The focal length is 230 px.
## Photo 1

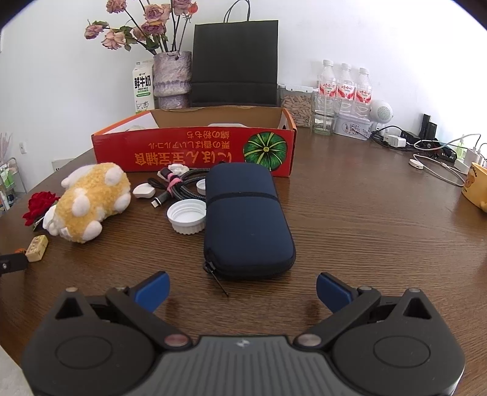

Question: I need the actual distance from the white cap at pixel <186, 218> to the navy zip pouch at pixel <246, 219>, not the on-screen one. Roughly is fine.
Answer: Somewhere around 0.07 m.

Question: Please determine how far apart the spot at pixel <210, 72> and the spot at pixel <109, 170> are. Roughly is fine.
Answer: 0.53 m

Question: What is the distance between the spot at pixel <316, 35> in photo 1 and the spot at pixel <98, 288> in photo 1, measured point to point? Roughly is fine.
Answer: Approximately 0.84 m.

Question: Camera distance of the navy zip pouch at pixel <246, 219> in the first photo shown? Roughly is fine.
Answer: The depth is 0.18 m.

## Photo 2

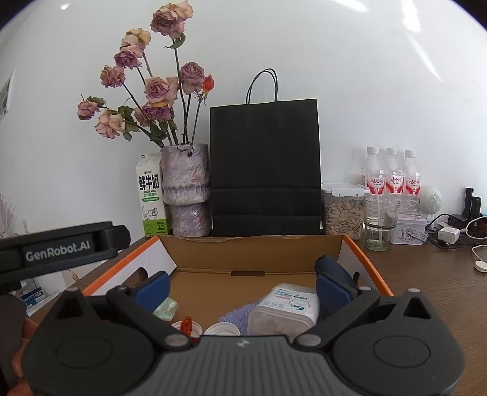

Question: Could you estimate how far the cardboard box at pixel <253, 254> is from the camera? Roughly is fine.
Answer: Approximately 0.38 m.

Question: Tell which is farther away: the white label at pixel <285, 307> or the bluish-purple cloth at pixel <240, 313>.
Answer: That would be the bluish-purple cloth.

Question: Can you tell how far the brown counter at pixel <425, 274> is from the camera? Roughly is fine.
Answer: 0.31 m.

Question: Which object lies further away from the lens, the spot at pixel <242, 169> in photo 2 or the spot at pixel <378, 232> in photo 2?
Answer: The spot at pixel <242, 169> in photo 2, by depth.

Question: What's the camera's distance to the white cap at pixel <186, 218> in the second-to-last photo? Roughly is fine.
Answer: Estimated at 0.21 m.

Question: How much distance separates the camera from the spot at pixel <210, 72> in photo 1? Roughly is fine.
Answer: 0.57 m, roughly.

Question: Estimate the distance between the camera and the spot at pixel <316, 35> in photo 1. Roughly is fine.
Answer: About 0.53 m from the camera.

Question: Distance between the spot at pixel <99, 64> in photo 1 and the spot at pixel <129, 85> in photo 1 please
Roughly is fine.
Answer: Best guess: 0.21 m.

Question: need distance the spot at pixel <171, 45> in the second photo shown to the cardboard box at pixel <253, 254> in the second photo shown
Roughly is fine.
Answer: Roughly 0.43 m.

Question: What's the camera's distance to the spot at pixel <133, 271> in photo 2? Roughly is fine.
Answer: It's about 0.30 m away.

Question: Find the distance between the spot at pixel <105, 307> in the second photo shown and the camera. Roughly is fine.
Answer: It's 0.08 m away.

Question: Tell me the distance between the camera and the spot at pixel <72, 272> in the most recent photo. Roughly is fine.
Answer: Around 0.92 m.

